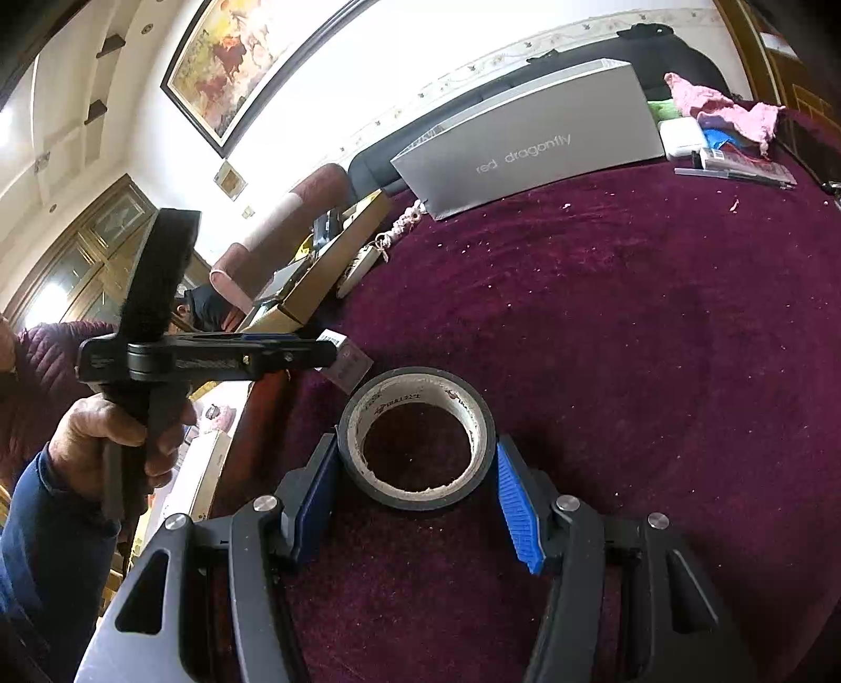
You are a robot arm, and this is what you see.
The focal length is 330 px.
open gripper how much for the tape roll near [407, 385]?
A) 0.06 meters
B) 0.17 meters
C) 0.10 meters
A
